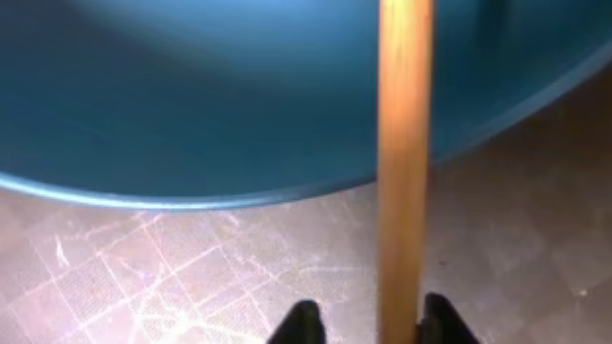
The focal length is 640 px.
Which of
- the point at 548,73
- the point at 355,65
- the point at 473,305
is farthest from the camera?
the point at 473,305

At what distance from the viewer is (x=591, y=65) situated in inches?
3.42

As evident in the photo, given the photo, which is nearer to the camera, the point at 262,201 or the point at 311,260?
the point at 262,201

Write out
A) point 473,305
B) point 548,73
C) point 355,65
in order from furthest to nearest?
point 473,305, point 355,65, point 548,73

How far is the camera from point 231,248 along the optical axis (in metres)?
0.15

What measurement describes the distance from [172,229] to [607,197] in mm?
98

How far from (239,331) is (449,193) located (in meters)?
0.06

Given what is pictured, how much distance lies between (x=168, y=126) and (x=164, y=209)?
0.02 meters

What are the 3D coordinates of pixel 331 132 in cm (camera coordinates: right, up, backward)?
(0.4, 0.7, -10.6)

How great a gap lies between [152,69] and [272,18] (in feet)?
0.09

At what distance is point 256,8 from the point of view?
0.448ft

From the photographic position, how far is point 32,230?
6.10 inches

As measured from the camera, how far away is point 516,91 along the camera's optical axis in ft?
0.30

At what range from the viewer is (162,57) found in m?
0.14

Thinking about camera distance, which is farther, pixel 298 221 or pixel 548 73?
pixel 298 221

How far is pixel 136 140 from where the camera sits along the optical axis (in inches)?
4.37

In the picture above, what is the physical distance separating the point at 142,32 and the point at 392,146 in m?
0.08

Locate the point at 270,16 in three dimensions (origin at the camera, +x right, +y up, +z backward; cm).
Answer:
(-0.7, 3.3, -13.6)

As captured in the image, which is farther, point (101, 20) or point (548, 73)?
point (101, 20)

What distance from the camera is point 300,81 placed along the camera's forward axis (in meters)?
0.12

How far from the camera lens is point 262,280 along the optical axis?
0.15m

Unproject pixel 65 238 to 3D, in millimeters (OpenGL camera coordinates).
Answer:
(-55, -15, -154)

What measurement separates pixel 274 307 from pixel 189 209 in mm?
59
